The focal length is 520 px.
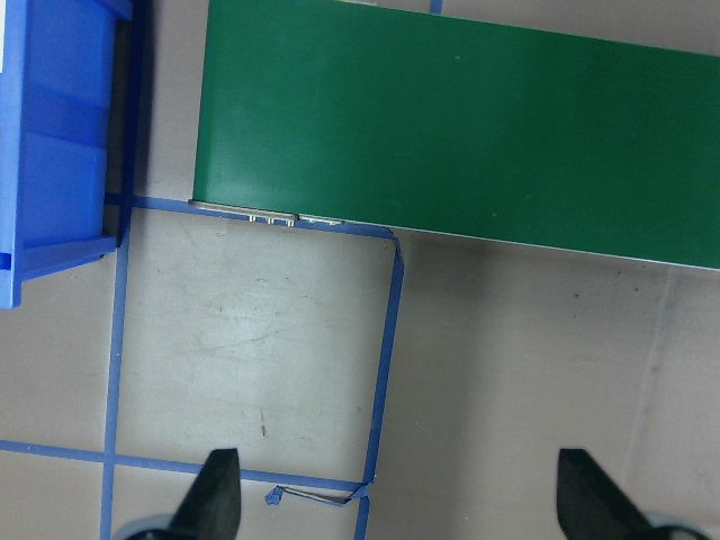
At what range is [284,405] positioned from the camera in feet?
1.561

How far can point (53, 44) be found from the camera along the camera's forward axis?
340 millimetres

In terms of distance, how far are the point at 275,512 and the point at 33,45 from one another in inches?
16.69

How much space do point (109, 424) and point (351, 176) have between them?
0.324 m

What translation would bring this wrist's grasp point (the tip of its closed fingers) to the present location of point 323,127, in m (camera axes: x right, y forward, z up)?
(-0.042, 0.212, 0.160)

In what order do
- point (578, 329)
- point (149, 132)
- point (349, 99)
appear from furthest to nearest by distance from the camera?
point (578, 329), point (149, 132), point (349, 99)

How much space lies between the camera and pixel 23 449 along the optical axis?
480 mm

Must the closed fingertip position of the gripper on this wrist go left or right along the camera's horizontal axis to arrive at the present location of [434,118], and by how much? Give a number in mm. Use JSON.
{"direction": "right", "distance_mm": 38}

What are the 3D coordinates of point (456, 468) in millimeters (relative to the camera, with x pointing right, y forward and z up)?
(85, 486, -187)

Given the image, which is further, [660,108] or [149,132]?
[149,132]

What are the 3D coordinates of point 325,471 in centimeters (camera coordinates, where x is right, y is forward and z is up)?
(-3.7, 48.6, -19.0)

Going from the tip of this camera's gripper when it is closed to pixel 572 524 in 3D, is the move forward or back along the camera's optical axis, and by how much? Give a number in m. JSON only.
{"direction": "back", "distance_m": 0.025}

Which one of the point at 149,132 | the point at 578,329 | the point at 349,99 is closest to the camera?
the point at 349,99

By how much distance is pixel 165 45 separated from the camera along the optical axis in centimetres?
42.7

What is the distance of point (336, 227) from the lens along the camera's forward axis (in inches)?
17.72

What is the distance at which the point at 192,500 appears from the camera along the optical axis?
11.7cm

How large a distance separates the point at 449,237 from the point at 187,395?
0.904ft

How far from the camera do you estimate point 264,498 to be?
1.606ft

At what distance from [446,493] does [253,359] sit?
0.220 metres

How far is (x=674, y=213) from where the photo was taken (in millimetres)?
386

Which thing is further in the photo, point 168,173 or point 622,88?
point 168,173

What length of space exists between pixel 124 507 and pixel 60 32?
411 mm

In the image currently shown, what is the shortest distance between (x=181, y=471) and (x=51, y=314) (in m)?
0.185

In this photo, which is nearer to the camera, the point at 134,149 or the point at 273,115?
the point at 273,115

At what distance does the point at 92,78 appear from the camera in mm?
396

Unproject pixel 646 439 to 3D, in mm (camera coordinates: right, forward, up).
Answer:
(263, 484, -159)

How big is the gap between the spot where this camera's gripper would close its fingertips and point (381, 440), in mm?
337
